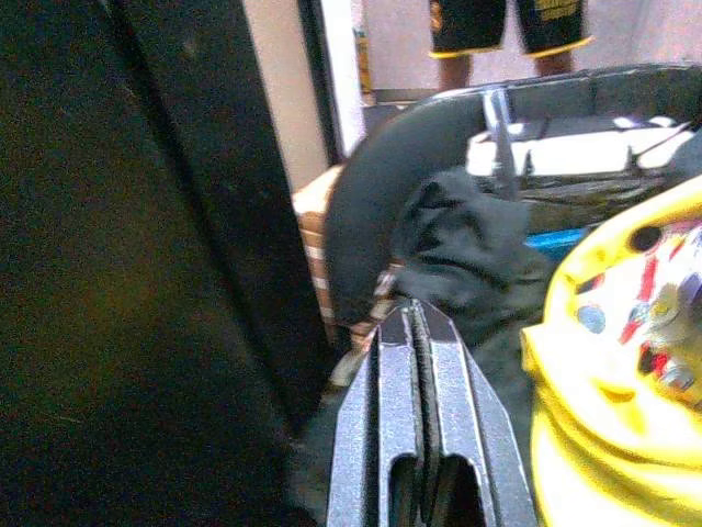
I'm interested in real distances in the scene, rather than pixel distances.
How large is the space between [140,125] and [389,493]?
17.4 centimetres

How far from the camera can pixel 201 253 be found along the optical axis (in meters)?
0.230

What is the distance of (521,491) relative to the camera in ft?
0.215

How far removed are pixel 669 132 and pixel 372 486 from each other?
1.341ft

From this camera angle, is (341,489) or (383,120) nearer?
(341,489)

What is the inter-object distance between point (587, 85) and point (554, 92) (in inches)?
1.07

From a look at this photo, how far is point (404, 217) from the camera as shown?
357mm

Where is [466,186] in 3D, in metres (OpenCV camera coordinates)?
(0.082, -0.056, 0.330)

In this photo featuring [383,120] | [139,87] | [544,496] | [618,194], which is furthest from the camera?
[383,120]

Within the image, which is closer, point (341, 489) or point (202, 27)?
point (341, 489)

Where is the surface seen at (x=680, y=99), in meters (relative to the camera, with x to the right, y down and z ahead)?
(0.270, -0.135, 0.370)

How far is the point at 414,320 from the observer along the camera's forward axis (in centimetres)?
10.1

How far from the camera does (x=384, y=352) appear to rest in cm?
8.9

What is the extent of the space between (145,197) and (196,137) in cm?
4.3

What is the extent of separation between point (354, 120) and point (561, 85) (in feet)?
2.597

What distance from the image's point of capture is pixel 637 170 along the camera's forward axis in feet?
1.101

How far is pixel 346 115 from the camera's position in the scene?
1071mm

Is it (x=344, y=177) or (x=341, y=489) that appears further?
(x=344, y=177)

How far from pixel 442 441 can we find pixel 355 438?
0.014 meters

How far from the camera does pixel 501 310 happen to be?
0.992 feet

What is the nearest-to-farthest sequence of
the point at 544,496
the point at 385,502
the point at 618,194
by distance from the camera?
the point at 385,502, the point at 544,496, the point at 618,194

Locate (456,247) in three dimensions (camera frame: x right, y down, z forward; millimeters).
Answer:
(70, -10, 308)

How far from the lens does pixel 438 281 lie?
0.304 metres
